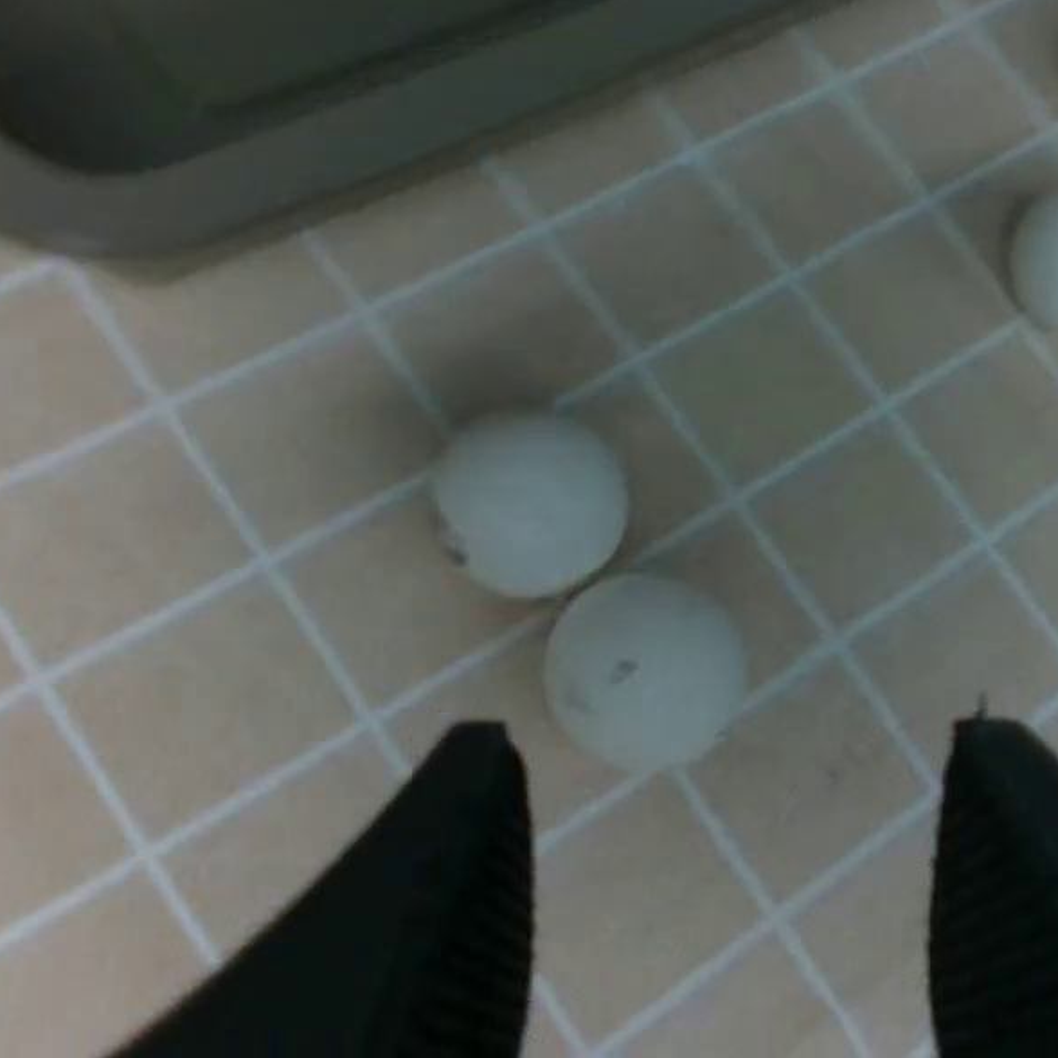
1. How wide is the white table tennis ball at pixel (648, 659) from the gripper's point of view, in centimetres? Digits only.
3.9
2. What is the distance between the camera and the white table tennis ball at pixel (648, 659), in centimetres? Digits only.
30.9
